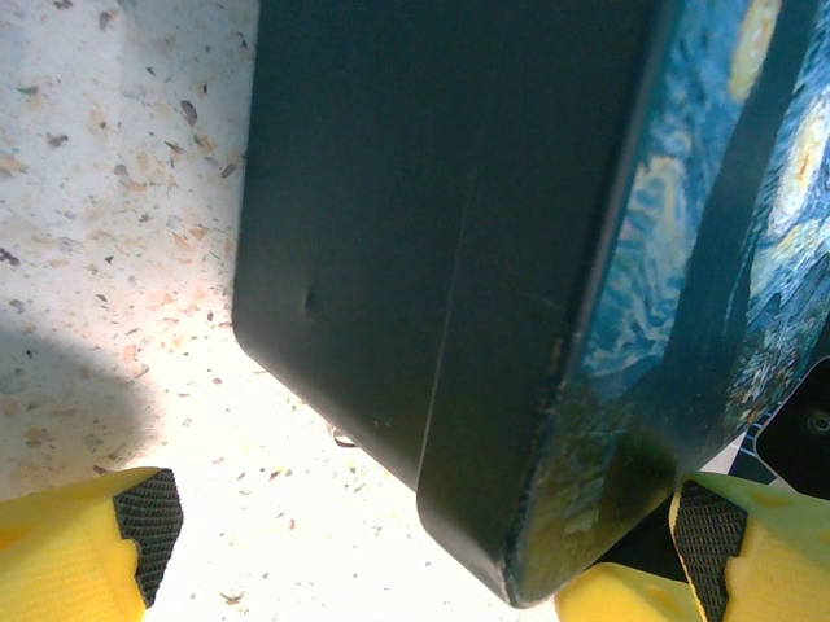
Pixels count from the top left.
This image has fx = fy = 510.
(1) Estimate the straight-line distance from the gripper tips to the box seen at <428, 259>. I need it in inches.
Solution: My estimate: 2.0 inches.
